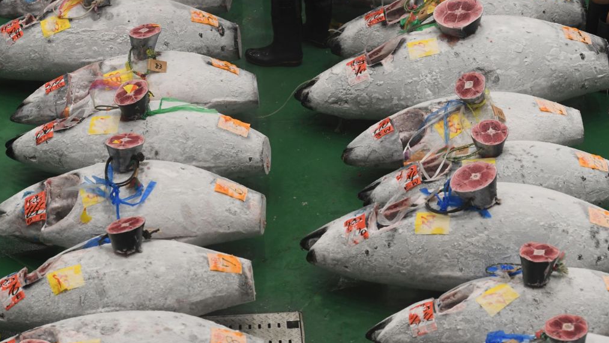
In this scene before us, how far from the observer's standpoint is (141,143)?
517 centimetres

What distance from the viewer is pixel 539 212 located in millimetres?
4851

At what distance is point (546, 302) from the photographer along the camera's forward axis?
4471 millimetres

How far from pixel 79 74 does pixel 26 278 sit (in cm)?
173

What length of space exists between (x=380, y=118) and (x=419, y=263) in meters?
1.54

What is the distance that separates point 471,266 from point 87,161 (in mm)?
2270

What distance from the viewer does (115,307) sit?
468cm

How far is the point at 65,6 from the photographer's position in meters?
6.58

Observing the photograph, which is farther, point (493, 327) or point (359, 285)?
point (359, 285)

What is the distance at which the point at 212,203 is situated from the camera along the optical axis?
17.2ft

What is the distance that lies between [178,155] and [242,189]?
1.47 ft

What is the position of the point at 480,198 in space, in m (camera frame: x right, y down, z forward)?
(0.83, 0.13, 4.77)

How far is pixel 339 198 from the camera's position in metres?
5.89

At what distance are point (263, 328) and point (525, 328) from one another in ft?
4.37

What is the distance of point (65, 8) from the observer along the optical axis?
6.57 meters

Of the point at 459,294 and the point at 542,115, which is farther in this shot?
the point at 542,115

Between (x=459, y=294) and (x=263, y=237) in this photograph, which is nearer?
(x=459, y=294)

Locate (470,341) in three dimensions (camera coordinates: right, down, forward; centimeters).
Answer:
(74, 76, 449)

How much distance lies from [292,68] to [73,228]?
2417 millimetres

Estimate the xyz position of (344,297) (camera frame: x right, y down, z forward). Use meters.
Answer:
(0.21, 0.66, 5.25)

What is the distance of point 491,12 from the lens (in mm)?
6553
